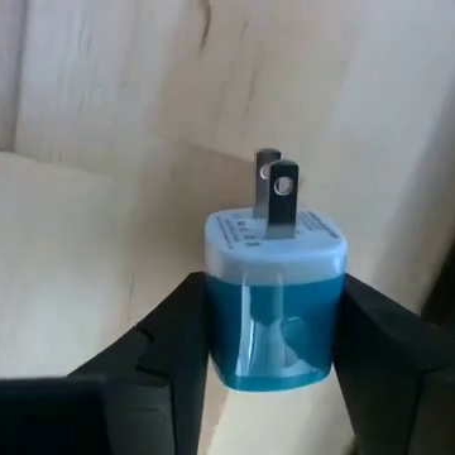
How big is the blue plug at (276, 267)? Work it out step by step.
Physical span ≈ 5.5 cm
Endpoints: (273, 150), (281, 389)
Span in pixels = sqrt((281 - 273)^2 + (389 - 150)^2) = 239 px
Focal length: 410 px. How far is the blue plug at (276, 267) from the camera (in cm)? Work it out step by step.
Depth = focal length * physical span / span in pixels = 410 * 5.5 / 239 = 9.4 cm
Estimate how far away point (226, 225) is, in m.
0.10
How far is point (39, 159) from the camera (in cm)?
11.0
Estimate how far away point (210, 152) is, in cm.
11.6
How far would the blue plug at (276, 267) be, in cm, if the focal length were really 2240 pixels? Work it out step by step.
Depth = focal length * physical span / span in pixels = 2240 * 5.5 / 239 = 51.5 cm
